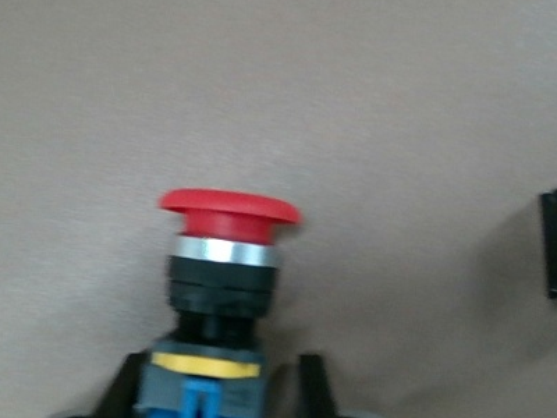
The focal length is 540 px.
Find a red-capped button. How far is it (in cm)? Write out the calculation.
Position in the image: (220, 215)
Endpoints: (164, 208), (295, 223)
Size in the image = √((295 − 164)² + (223 − 208)²) = 132 px
Physical size ≈ 3.4 cm
Depth = focal length × physical size ÷ size in the image = 540 × 3.4 ÷ 132 = 13.9 cm
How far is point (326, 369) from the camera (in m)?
0.163
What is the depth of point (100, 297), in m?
0.165
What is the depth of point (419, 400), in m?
0.161
